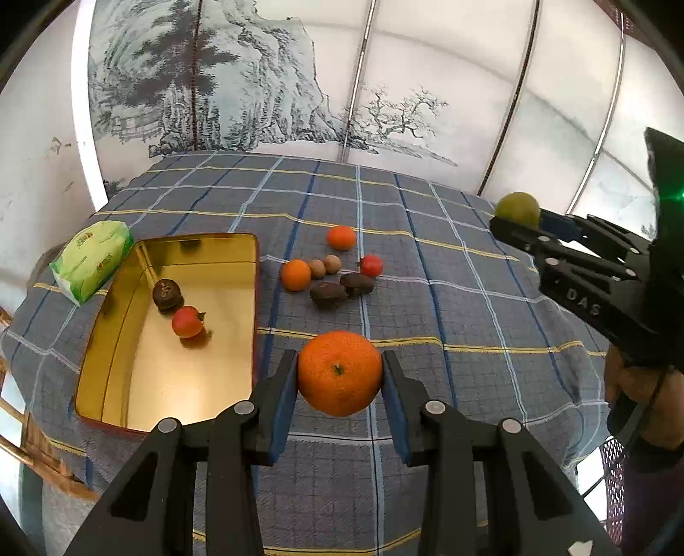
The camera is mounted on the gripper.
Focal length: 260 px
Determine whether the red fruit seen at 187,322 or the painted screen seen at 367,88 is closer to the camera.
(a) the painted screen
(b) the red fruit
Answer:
b
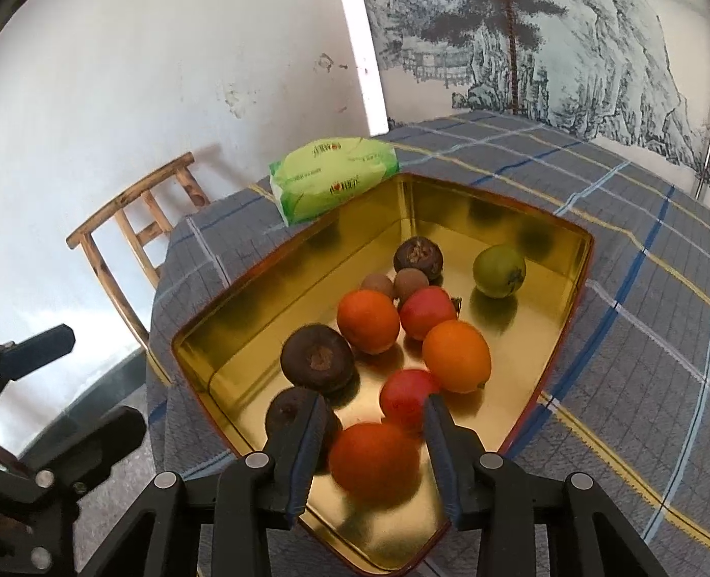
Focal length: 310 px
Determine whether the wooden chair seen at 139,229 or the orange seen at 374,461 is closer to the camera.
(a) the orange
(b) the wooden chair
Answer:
a
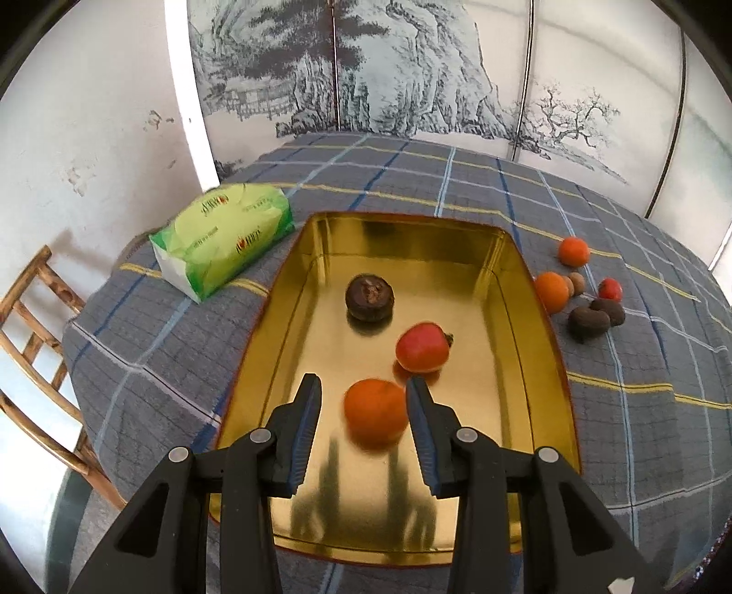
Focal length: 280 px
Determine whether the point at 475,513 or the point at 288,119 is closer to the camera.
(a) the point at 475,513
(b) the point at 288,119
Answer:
a
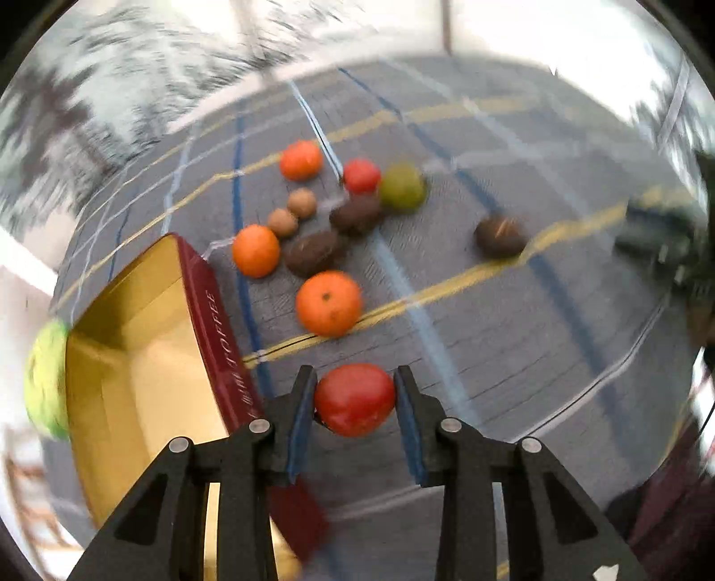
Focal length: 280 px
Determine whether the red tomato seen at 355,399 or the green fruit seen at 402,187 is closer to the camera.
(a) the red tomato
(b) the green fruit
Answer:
a
